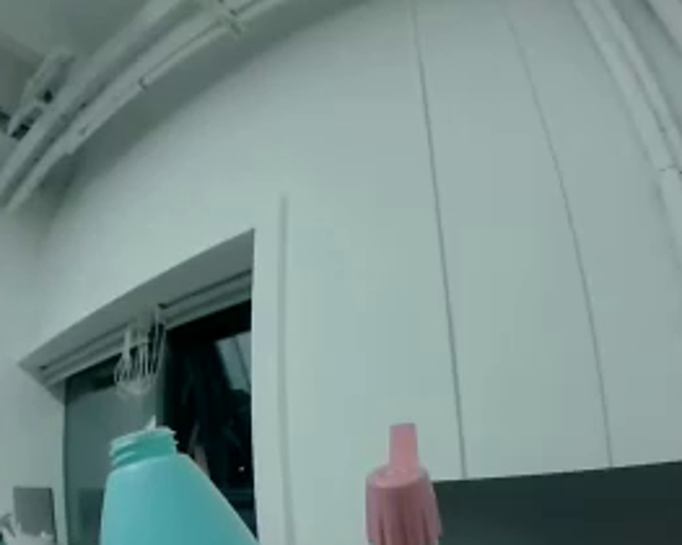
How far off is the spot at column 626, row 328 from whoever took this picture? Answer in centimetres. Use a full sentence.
The distance between the lens and the spot at column 626, row 328 is 62.5 centimetres.

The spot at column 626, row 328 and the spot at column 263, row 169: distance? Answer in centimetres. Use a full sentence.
The segment joining the spot at column 626, row 328 and the spot at column 263, row 169 has a length of 114.2 centimetres.

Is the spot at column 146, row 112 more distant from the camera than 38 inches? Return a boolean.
True

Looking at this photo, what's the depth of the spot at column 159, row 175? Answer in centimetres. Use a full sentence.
The distance from the camera to the spot at column 159, row 175 is 172.5 centimetres.

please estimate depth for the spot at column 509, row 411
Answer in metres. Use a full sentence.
The z-distance from the camera to the spot at column 509, row 411 is 0.679 metres.

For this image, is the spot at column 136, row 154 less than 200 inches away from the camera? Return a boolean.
True

